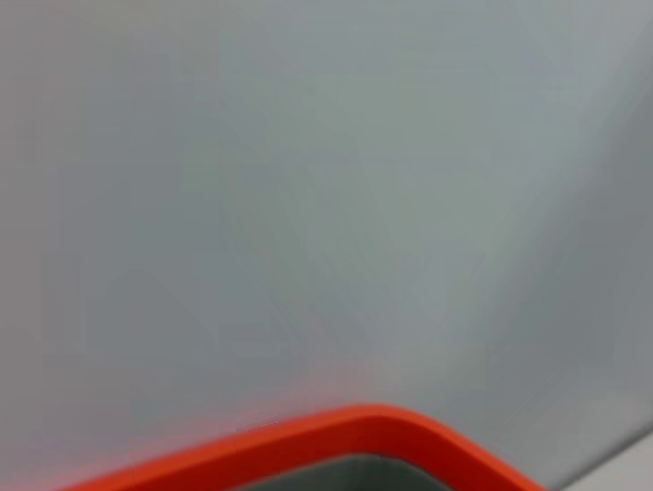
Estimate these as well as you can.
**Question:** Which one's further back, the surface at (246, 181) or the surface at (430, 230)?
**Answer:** The surface at (430, 230) is farther.

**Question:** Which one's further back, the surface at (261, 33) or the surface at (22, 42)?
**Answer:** The surface at (261, 33) is farther.

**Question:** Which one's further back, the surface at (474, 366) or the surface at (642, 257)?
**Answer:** The surface at (642, 257) is farther.

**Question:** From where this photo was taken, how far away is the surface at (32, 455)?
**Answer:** It's about 308 millimeters away.

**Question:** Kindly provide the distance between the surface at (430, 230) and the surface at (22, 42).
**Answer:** ~237 millimeters

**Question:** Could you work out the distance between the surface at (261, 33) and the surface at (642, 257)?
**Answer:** That's roughly 423 millimeters.

